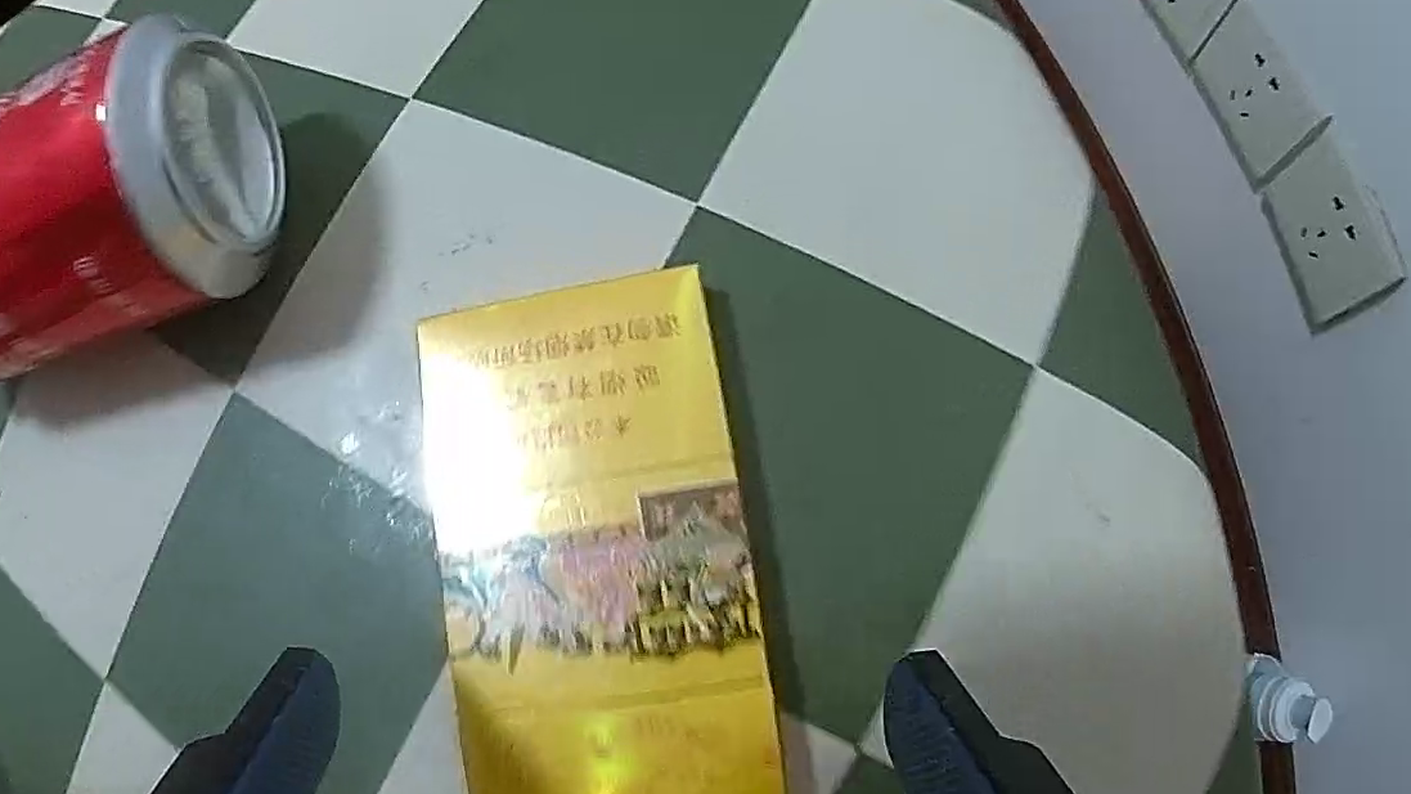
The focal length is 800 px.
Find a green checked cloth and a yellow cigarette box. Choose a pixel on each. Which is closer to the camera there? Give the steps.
Green checked cloth: at (598, 16), depth ≈ 17.1 cm
Yellow cigarette box: at (605, 637), depth ≈ 13.3 cm
Comparison: 13.3 < 17.1
Closer: yellow cigarette box
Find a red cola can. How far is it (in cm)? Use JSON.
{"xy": [118, 189], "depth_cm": 11.7}
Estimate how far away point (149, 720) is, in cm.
15.8
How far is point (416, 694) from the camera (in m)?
0.149
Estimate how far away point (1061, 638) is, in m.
0.131
